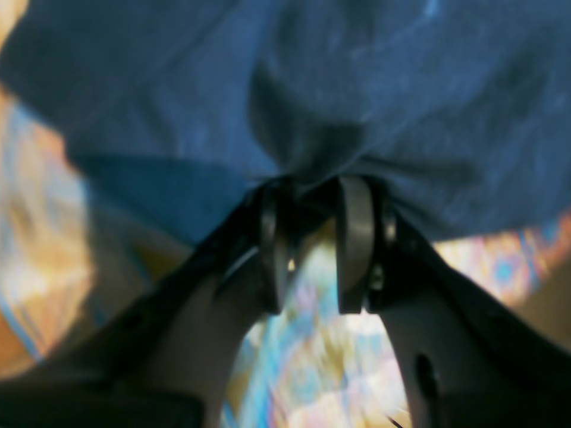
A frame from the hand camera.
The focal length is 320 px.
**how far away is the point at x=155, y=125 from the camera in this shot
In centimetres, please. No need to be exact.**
About 9 centimetres from the camera.

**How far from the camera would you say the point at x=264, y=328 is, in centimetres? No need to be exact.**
11 centimetres or so.

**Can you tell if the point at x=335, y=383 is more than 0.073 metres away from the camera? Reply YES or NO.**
YES

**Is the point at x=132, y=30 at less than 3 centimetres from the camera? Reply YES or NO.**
NO

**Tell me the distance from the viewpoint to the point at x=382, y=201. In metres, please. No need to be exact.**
I'd say 0.09 metres.

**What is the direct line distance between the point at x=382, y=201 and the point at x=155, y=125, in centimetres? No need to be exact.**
That's roughly 6 centimetres.

